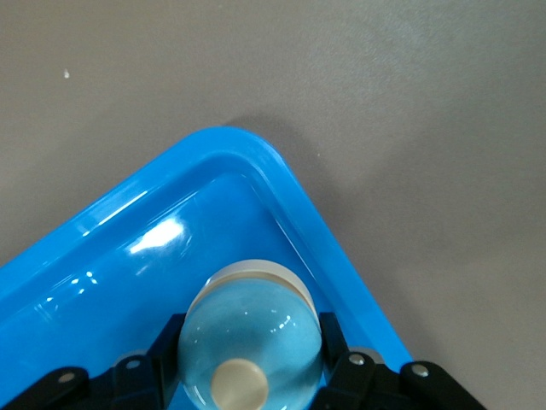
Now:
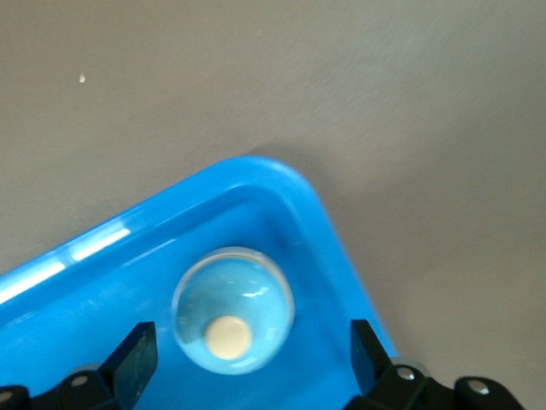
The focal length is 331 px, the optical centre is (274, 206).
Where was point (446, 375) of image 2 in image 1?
[446, 326]
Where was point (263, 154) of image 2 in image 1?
[239, 124]
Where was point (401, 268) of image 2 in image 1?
[389, 223]
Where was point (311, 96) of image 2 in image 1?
[279, 61]
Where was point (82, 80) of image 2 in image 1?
[66, 76]
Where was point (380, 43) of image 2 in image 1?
out of view
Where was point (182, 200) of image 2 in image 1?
[160, 174]
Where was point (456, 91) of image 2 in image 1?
[430, 35]
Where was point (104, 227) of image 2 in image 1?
[95, 206]
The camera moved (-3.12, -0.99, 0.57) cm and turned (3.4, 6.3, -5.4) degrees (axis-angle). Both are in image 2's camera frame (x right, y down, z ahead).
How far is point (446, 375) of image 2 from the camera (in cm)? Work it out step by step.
Match in image 1: (446, 326)
Lens distortion: small
With the camera's turn undone = (446, 326) rotated by (-3.4, -6.3, 5.4) degrees = (393, 356)
Disparity in x = 393 - 446 = -53 px
Pixels from centre = 393 - 274 = 119 px
Depth = (focal length × move right - pixels from centre × move ahead) / disparity = (331 × (-3.12) - 119 × 0.57) / (-53) = (-1032.72 - 67.83) / (-53) = -1100.55 / (-53) = 20.8 cm
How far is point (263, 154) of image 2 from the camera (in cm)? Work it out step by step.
Match in image 1: (239, 124)
Lens distortion: small
With the camera's turn undone = (239, 124) rotated by (-3.4, -6.3, 5.4) degrees = (209, 139)
Disparity in x = 209 - 263 = -54 px
Pixels from centre = 209 - 274 = -65 px
Depth = (focal length × move right - pixels from centre × move ahead) / disparity = (331 × (-3.12) - (-65) × 0.57) / (-54) = (-1032.72 - (-37.05)) / (-54) = -995.67 / (-54) = 18.4 cm
